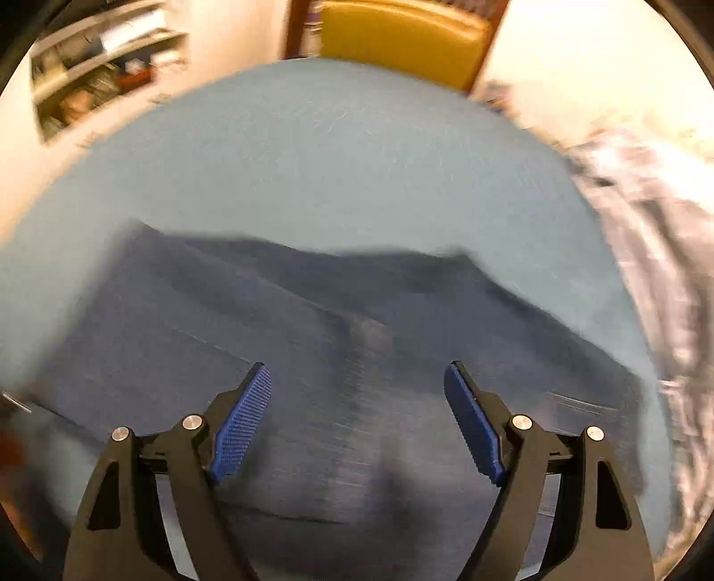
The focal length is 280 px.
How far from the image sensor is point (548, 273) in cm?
34.7

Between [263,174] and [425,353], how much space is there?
0.937 feet

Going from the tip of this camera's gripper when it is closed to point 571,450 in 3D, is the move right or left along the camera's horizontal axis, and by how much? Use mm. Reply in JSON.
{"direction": "right", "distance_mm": 68}

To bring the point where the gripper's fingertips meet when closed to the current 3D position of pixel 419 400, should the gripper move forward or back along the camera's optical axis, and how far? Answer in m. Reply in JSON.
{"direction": "forward", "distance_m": 0.049}

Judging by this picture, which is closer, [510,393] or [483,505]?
[483,505]

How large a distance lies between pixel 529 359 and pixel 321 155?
14.51 inches

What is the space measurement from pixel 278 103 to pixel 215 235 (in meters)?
0.433

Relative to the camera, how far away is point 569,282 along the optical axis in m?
0.354

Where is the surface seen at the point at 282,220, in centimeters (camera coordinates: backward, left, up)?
(-27.3, 8.2, 8.0)

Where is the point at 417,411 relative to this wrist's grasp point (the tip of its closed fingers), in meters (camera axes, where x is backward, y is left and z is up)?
(-0.045, -0.037, -0.041)

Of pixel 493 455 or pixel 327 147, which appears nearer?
pixel 493 455

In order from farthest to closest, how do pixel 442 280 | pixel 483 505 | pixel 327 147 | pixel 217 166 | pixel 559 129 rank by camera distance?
pixel 559 129, pixel 327 147, pixel 217 166, pixel 442 280, pixel 483 505

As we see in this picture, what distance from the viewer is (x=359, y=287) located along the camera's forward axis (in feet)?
0.709

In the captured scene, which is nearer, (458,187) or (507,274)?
(507,274)

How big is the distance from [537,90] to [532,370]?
2.071 metres

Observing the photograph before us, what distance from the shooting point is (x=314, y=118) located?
0.447 m

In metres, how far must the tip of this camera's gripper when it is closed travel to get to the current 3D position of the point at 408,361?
0.072

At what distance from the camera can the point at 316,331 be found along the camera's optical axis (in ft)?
0.631

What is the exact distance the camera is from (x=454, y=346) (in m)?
0.202

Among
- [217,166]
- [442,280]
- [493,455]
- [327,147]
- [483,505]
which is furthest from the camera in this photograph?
[327,147]

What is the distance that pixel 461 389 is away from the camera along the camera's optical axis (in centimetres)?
9.9

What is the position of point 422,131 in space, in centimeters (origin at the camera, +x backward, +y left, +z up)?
(-53.4, -14.0, 37.5)

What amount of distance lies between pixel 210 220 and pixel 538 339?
34.5cm

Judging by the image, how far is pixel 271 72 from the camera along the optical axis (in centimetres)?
66.5

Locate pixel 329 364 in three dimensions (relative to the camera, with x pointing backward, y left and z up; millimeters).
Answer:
(-182, 21, -45)

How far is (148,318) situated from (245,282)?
85 mm

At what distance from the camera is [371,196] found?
1.085 ft
